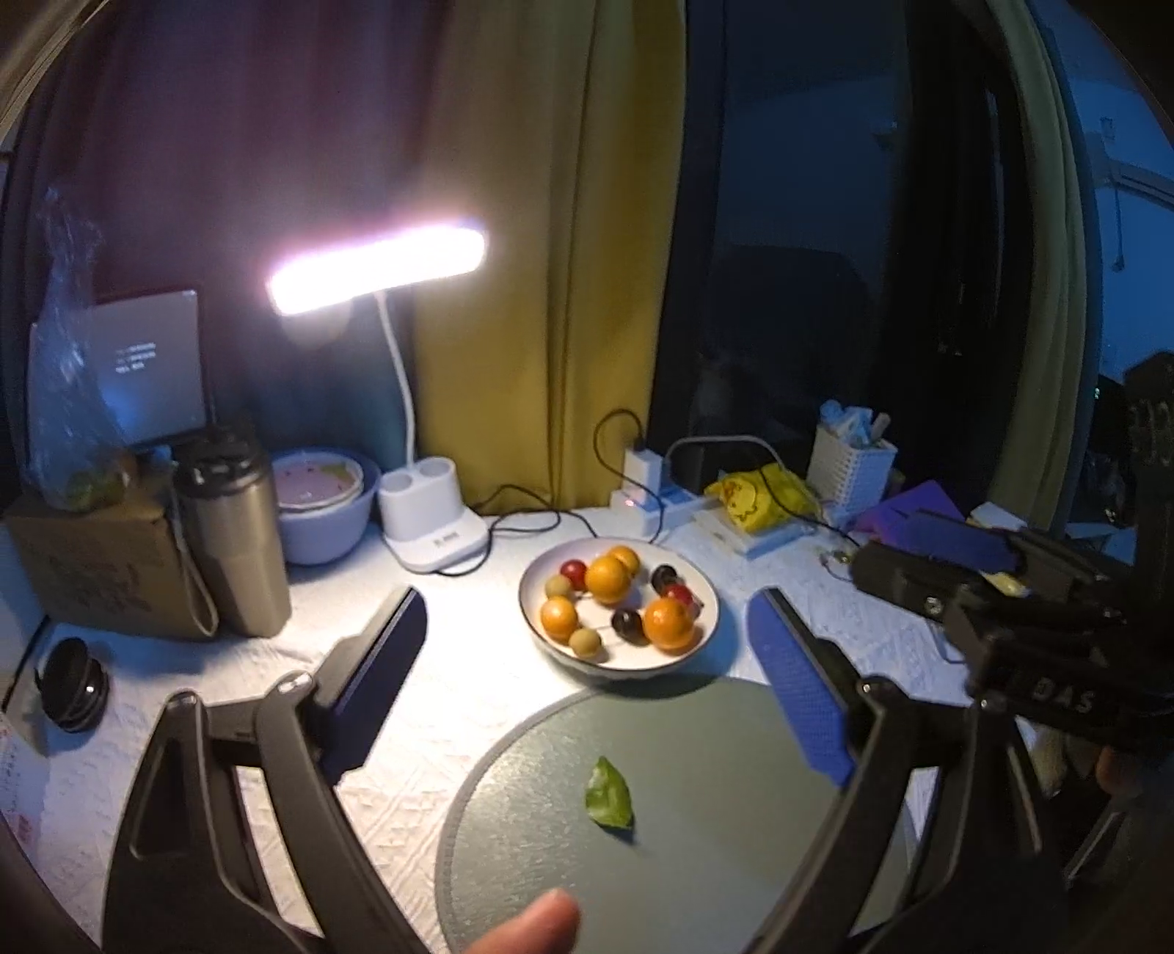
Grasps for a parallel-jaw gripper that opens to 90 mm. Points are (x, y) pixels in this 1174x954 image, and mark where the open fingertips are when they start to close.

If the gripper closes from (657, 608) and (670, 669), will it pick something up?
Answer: Yes

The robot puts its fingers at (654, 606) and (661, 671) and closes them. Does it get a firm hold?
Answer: Yes

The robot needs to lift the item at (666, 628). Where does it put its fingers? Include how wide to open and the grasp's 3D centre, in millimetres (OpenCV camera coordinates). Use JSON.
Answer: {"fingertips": [[613, 649], [698, 625]], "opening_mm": 84, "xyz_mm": [63, 136, 358]}

